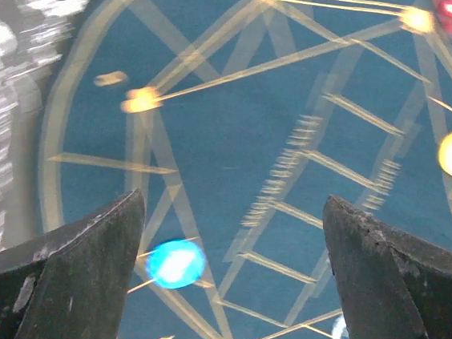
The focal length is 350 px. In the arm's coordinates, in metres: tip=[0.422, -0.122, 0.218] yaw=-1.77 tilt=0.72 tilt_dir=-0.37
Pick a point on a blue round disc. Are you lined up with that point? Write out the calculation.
Blue round disc: pixel (175, 264)
Going straight down, the gripper lands at: (205, 140)
Error right in the image ~ -0.033 m
Error up in the image ~ -0.125 m
Image right, in the arm's axes = (cos(yaw), sin(yaw)) = (cos(-1.77), sin(-1.77)) = (-0.198, -0.980)
Image up, in the arm's axes = (-sin(yaw), cos(yaw)) = (0.980, -0.198)
Move = error right * image right + error up * image up = -0.033 * (-0.198, -0.980) + (-0.125) * (0.980, -0.198) = (-0.116, 0.057) m
Goal = tip + move = (0.422, -0.122) + (-0.116, 0.057) = (0.306, -0.065) m
Length of the move = sqrt((-0.116)**2 + 0.057**2) = 0.129 m
Lined up (within 0.02 m)? 0.129 >= 0.02, so no
